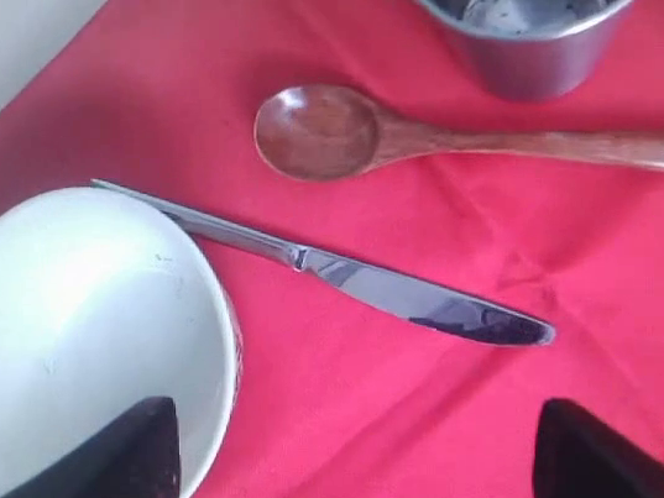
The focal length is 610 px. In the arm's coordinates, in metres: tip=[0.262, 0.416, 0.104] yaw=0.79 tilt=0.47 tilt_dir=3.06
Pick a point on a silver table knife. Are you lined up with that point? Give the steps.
Silver table knife: at (419, 302)
Spot straight below the gripper: (443, 356)
Offset right in the picture ≈ -0.010 m
Offset up in the picture ≈ 0.020 m
Picture right, in the arm's axes = (cos(yaw), sin(yaw)) = (cos(0.79), sin(0.79)) = (0.704, 0.710)
Picture up, in the arm's axes = (-sin(yaw), cos(yaw)) = (-0.710, 0.704)
Move = offset right × picture right + offset up × picture up = -0.010 × (0.704, 0.710) + 0.020 × (-0.710, 0.704) = (-0.021, 0.007) m
Target = tip + move = (0.262, 0.416) + (-0.021, 0.007) = (0.241, 0.423) m
Length of the move = √((-0.021)² + 0.007²) = 0.022 m
Lined up (within 0.02 m)? 0.022 ≥ 0.02, so no
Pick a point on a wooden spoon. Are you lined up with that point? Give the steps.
Wooden spoon: at (320, 132)
Spot straight below the gripper: (443, 356)
Offset right in the picture ≈ -0.052 m
Offset up in the picture ≈ 0.088 m
Picture right, in the arm's axes = (cos(yaw), sin(yaw)) = (cos(0.79), sin(0.79)) = (0.704, 0.710)
Picture up, in the arm's axes = (-sin(yaw), cos(yaw)) = (-0.710, 0.704)
Move = offset right × picture right + offset up × picture up = -0.052 × (0.704, 0.710) + 0.088 × (-0.710, 0.704) = (-0.099, 0.025) m
Target = tip + move = (0.262, 0.416) + (-0.099, 0.025) = (0.163, 0.441) m
Length of the move = √((-0.099)² + 0.025²) = 0.102 m
Lined up (within 0.02 m)? 0.102 ≥ 0.02, so no
